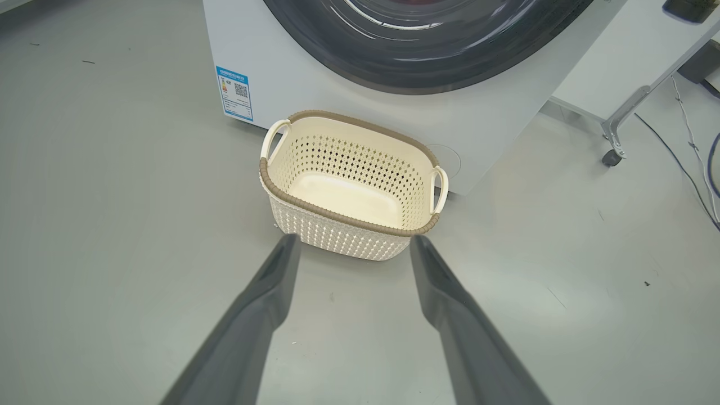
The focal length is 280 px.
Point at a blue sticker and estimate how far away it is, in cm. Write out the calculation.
Pixel: (233, 93)
Edge pixels: (231, 71), (239, 119)
Span in pixels = √((239 − 231)² + (119 − 71)²) = 49 px
Actual span ≈ 10.3 cm
Depth = focal length × actual span / span in pixels = 280 × 10.3 / 49 = 58.9 cm
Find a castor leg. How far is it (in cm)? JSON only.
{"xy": [613, 152], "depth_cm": 95.6}
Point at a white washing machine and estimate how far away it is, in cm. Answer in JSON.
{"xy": [494, 117], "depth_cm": 47.9}
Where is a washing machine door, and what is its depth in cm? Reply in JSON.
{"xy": [427, 73], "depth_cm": 40.0}
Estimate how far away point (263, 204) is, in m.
0.54
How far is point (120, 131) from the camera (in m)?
0.56
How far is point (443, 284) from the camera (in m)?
0.08
